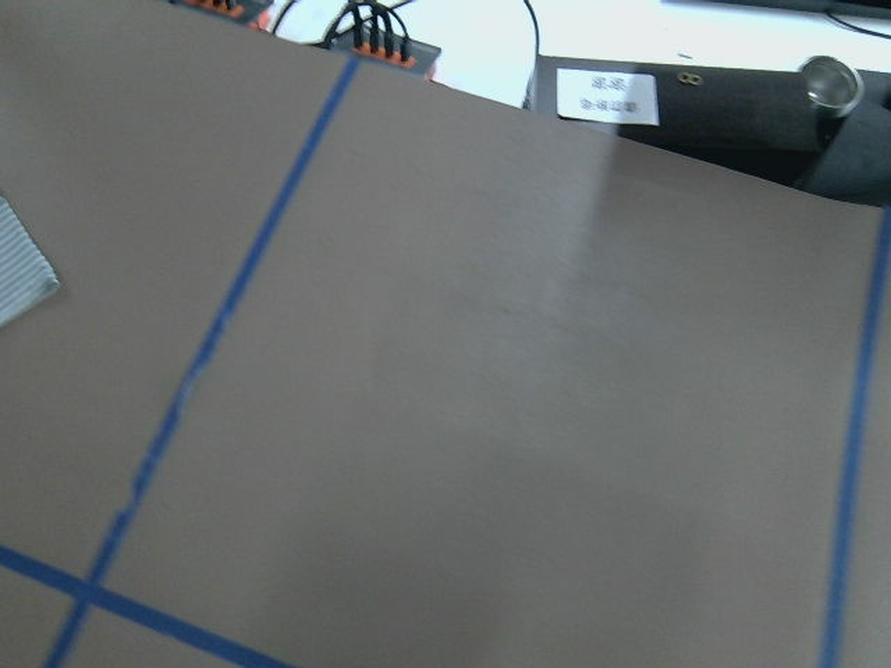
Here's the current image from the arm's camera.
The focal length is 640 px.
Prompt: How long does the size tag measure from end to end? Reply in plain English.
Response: Approximately 3.1 in.

